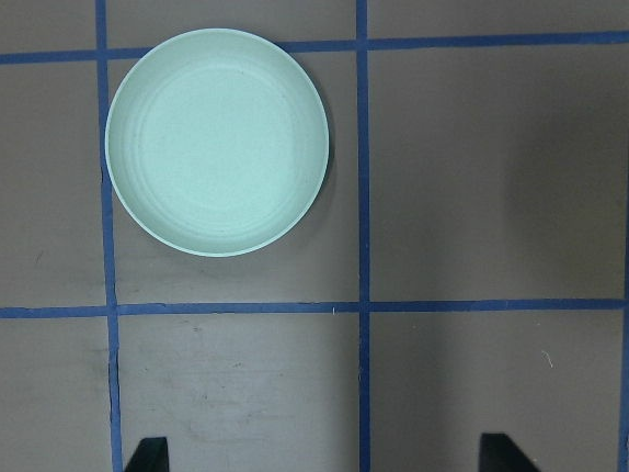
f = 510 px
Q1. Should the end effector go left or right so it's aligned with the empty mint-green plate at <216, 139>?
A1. left

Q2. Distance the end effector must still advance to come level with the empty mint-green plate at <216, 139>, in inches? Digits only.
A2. 12.8

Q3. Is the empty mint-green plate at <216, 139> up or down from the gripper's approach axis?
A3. up

